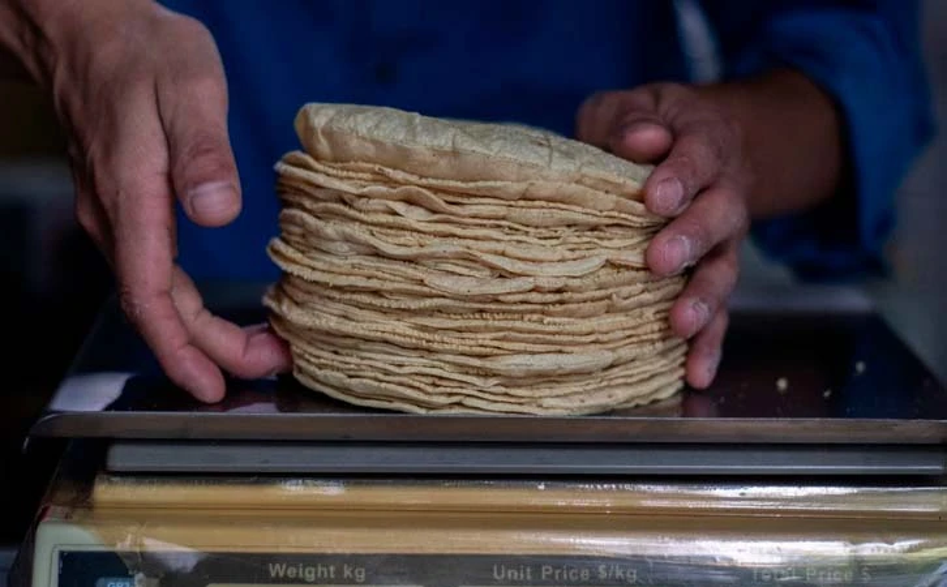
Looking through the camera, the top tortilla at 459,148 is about 70.9 cm away.
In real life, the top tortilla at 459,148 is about 12.8 cm long.
